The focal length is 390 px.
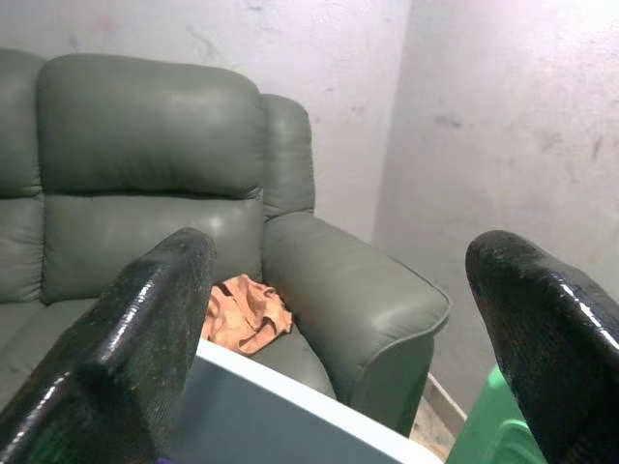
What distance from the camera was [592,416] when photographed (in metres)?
0.06

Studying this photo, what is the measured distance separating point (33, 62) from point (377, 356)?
3.463 ft

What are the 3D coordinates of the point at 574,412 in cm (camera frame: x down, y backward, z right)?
(3.1, -6.4, 4.4)

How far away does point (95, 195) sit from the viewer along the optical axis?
3.172 ft

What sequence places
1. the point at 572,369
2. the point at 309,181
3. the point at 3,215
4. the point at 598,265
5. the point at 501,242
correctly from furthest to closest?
the point at 309,181
the point at 3,215
the point at 598,265
the point at 501,242
the point at 572,369

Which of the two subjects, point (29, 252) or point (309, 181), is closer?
point (29, 252)

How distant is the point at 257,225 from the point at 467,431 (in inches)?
27.15

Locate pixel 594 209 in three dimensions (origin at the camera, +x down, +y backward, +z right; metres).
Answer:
(-0.031, -0.770, 0.566)

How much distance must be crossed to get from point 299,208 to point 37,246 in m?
0.66

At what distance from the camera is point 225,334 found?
2.641 feet

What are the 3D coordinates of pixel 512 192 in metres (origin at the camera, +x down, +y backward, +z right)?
(-0.078, -0.942, 0.492)

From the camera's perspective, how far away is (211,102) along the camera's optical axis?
1.01m

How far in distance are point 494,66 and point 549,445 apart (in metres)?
1.12

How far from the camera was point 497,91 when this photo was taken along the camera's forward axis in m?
0.99

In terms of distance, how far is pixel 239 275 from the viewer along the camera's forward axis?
3.309 feet

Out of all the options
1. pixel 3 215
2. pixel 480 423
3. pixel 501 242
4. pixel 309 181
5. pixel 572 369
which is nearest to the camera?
pixel 572 369

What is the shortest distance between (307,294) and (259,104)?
577 mm

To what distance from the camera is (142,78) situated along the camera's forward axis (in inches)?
38.32

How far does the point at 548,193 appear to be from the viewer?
856 millimetres

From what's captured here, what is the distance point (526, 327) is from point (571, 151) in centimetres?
91.4

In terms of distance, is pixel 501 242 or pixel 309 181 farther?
pixel 309 181

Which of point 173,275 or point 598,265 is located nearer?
point 173,275

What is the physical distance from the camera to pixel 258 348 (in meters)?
0.78
